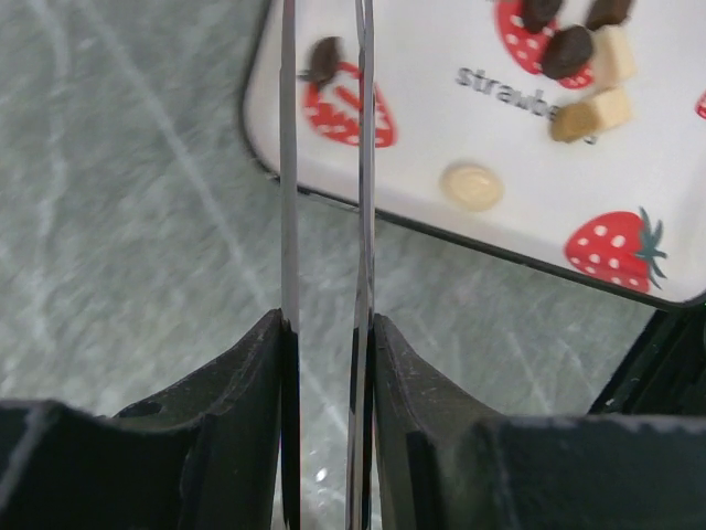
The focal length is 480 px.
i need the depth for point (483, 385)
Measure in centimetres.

31.3 centimetres

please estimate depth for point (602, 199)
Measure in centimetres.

32.5 centimetres

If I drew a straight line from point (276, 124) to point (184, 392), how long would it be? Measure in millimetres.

212 millimetres

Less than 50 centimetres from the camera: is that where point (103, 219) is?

yep

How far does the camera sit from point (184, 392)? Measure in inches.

3.3 inches

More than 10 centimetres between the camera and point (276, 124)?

yep

